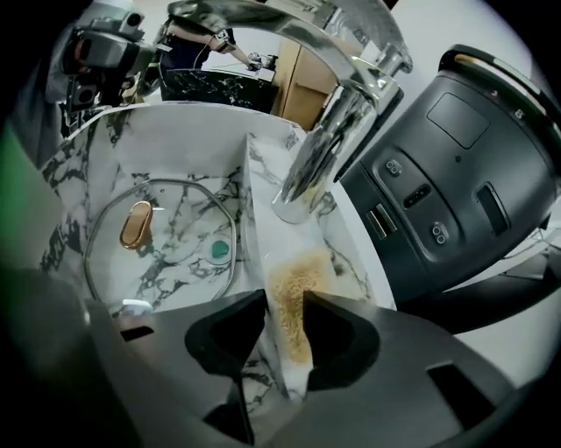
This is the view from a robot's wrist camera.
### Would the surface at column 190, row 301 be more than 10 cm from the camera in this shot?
Yes.

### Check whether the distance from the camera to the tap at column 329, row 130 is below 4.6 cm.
No.

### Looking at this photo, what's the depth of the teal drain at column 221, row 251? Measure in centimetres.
Measured from the camera, the teal drain at column 221, row 251 is 22.6 cm away.

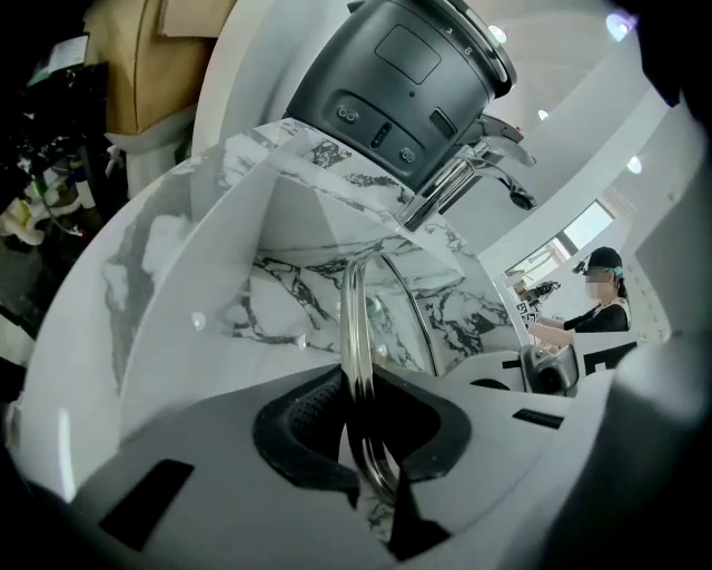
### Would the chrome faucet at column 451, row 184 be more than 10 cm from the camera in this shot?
Yes.

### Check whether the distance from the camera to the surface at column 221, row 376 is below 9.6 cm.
No.

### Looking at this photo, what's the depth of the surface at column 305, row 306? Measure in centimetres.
Measured from the camera, the surface at column 305, row 306 is 23.5 cm away.

